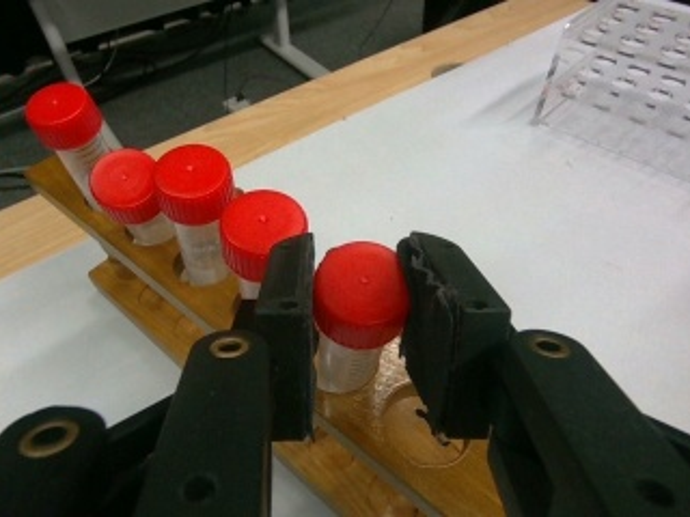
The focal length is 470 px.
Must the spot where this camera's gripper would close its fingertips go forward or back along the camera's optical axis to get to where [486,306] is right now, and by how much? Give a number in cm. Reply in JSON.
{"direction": "back", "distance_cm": 3.9}

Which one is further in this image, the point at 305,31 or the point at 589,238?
the point at 305,31

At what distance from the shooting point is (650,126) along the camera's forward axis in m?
0.323

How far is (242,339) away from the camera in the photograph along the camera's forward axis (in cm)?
7.1

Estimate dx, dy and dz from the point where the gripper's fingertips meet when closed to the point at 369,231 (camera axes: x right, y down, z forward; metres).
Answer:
(0.012, -0.024, 0.178)

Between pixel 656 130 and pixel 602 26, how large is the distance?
78 mm

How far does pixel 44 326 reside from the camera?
252 millimetres

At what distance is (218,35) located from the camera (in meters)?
1.899

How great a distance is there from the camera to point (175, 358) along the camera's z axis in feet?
0.732

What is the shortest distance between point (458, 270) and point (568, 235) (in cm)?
23.6

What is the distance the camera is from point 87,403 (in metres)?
0.217

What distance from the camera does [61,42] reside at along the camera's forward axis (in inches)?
51.13

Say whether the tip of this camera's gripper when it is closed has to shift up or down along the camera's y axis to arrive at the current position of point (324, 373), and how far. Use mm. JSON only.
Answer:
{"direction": "down", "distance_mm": 20}

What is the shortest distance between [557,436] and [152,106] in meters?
1.723

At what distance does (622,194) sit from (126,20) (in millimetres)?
1577

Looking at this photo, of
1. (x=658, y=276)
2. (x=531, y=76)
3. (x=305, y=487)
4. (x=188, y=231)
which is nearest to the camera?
(x=188, y=231)

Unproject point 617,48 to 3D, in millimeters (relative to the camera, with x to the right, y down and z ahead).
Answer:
(171, -133, 304)

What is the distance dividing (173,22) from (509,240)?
2.067 m

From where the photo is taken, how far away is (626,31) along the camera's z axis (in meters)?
0.317

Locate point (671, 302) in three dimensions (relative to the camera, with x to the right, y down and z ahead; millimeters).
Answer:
(173, 23, 258)

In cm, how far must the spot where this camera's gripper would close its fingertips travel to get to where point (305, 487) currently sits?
12.2

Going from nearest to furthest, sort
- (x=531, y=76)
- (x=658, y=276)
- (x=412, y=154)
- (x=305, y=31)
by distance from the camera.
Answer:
(x=658, y=276) → (x=412, y=154) → (x=531, y=76) → (x=305, y=31)

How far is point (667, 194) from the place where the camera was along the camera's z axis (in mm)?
314

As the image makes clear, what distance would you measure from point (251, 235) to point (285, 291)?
0.91 inches

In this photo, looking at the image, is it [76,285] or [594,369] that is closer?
[594,369]

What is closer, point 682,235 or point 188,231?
point 188,231

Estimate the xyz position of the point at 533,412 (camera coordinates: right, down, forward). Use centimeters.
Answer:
(2.5, 2.0, 6.3)
